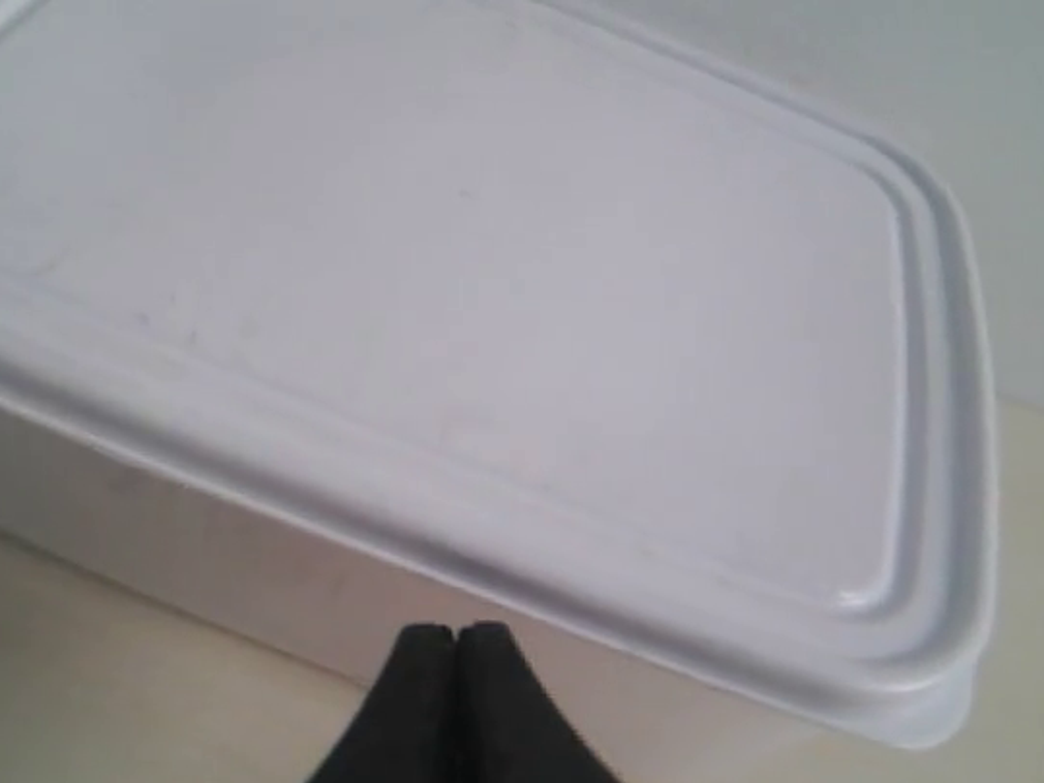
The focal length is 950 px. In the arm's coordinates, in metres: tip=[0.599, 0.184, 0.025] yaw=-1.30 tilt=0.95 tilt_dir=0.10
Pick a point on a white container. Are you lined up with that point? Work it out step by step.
White container: at (260, 305)
Where the gripper would land if lowered vertically: (447, 707)
Offset right in the picture ≈ -0.031 m
Offset up in the picture ≈ 0.066 m
Picture right, in the arm's axes = (cos(yaw), sin(yaw)) = (cos(-1.30), sin(-1.30)) = (0.267, -0.964)
Picture up, in the arm's axes = (-sin(yaw), cos(yaw)) = (0.964, 0.267)
Move = offset right * picture right + offset up * picture up = -0.031 * (0.267, -0.964) + 0.066 * (0.964, 0.267) = (0.055, 0.048) m
New position = tip + move = (0.599, 0.184) + (0.055, 0.048) = (0.654, 0.232) m
Length of the move = sqrt(0.055^2 + 0.048^2) = 0.073 m
Lined up (within 0.02 m)? 0.073 >= 0.02, so no
